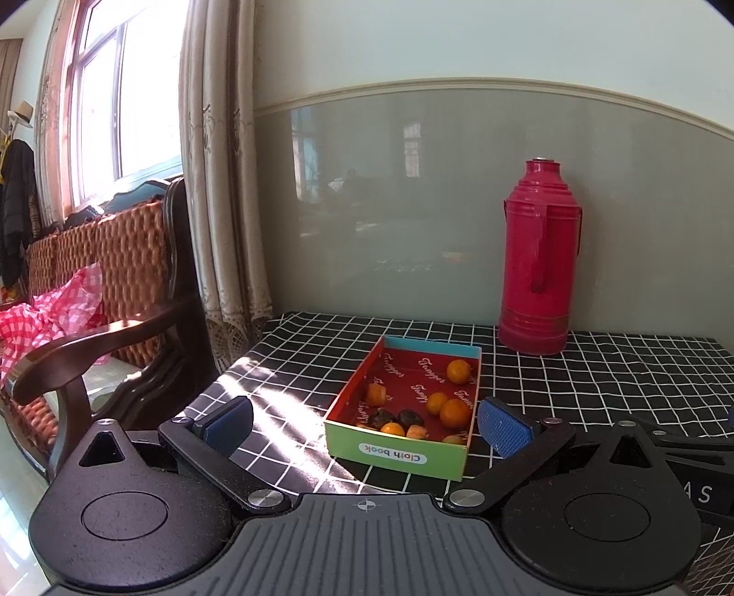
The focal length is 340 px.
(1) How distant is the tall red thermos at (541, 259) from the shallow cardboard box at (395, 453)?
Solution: I'd say 395 millimeters.
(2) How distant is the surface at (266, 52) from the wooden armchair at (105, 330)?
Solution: I'd say 797 millimeters.
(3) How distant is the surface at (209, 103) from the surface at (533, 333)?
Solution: I'd say 844 millimeters.
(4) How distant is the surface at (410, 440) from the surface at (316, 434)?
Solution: I'd say 148 millimeters.
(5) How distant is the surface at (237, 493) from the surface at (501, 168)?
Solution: I'd say 735 millimeters.
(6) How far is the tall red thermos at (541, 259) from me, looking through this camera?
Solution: Somewhere near 518 millimeters.
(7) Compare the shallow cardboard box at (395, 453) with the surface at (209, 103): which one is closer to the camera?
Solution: Looks like the shallow cardboard box at (395, 453).
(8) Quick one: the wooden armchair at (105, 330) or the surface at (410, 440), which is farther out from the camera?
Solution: the wooden armchair at (105, 330)
